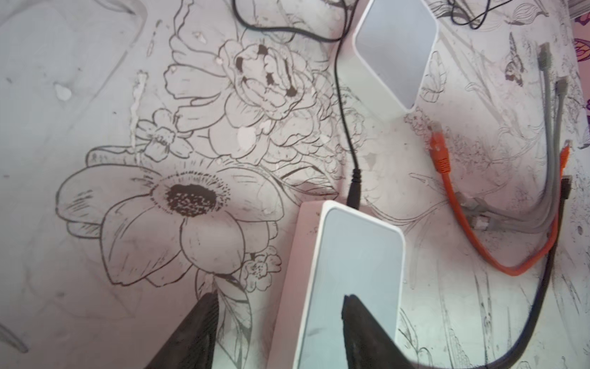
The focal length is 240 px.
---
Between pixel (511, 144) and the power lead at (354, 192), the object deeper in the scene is pixel (511, 144).
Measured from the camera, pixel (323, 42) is 167 mm away.
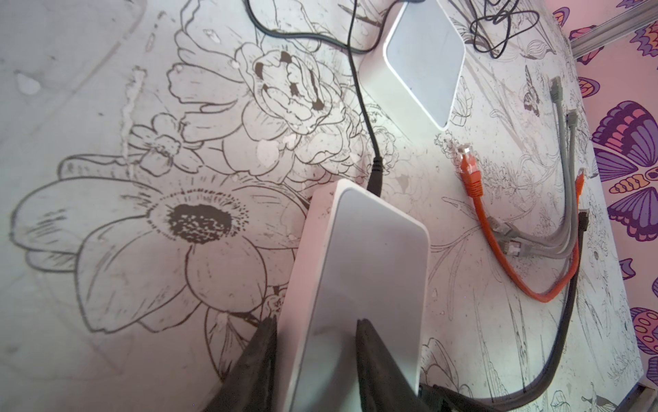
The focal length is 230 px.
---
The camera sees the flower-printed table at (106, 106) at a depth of 83 mm.
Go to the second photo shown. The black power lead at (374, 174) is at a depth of 139 mm.
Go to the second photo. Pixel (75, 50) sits 81 mm from the camera.
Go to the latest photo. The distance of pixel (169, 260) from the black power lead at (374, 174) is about 109 mm.
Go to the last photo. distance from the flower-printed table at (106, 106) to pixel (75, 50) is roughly 20 mm
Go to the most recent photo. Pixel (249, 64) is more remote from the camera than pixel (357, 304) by 21 mm.
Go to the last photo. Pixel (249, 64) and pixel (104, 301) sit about 107 mm from each other.
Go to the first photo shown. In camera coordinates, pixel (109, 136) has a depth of 97 mm.
